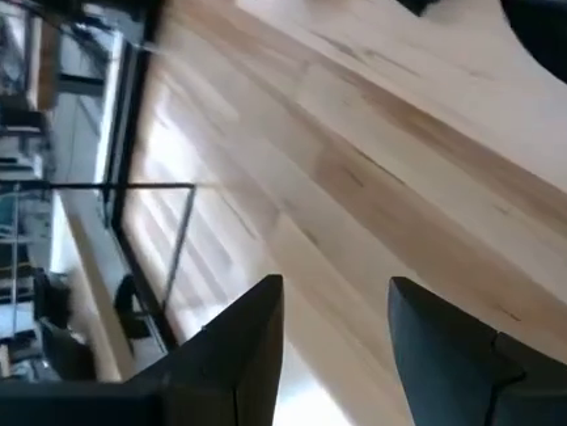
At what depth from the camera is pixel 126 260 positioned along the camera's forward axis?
2.265 feet

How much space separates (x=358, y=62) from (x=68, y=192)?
1.030ft

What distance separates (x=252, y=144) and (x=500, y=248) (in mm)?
260

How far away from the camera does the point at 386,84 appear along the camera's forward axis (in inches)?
11.15

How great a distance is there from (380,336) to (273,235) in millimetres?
144

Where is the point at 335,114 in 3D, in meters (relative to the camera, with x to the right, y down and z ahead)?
(0.040, -0.075, 0.324)

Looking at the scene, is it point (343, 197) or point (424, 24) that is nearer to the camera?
point (424, 24)

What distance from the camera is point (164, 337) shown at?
22.78 inches

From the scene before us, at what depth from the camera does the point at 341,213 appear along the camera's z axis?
320 millimetres

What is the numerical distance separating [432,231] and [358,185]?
70mm

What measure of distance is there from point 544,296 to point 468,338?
0.168 meters

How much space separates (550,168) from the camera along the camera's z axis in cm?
20.2

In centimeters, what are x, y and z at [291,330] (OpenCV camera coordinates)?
(0.7, 10.5, 37.3)

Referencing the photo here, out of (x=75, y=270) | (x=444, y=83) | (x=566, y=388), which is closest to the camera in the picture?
(x=566, y=388)

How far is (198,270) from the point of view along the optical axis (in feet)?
1.701

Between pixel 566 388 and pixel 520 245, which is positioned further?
pixel 520 245

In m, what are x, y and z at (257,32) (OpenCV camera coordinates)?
(-0.024, -0.170, 0.406)

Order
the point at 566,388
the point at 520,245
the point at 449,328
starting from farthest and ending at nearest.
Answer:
the point at 520,245 > the point at 449,328 > the point at 566,388

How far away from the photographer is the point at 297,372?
36.7 centimetres

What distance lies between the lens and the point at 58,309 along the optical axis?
386 millimetres

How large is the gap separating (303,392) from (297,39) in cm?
30.0

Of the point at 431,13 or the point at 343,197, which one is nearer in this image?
the point at 431,13

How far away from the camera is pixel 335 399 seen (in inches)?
12.96
